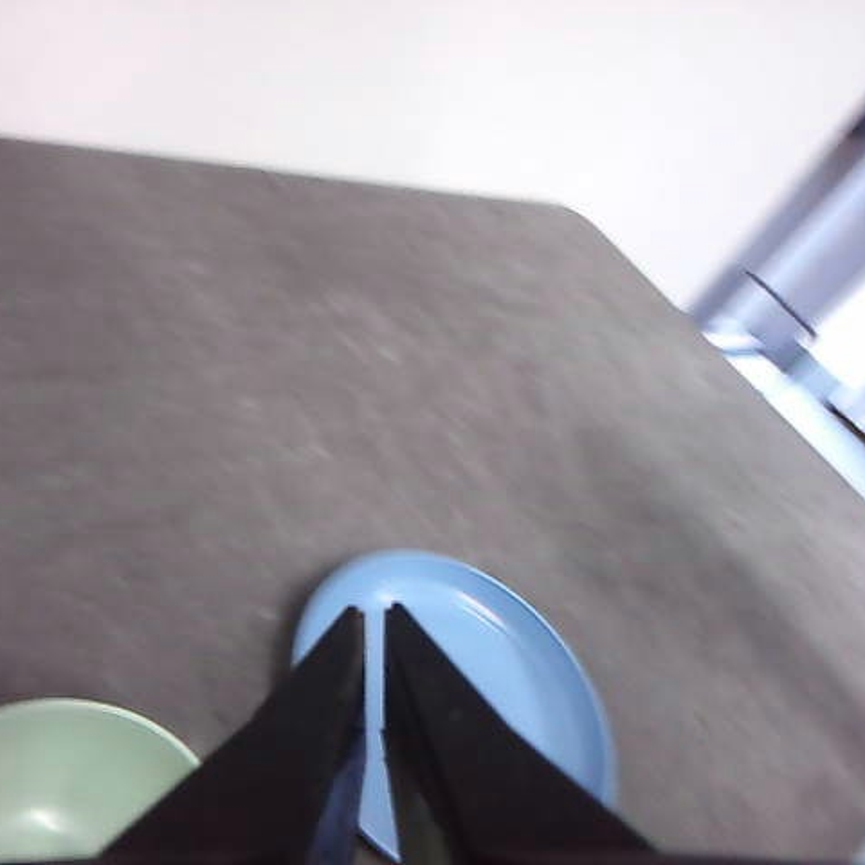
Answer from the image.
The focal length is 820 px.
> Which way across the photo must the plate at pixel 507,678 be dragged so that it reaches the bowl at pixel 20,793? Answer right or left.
left
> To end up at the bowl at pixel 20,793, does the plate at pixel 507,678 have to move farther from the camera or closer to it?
closer
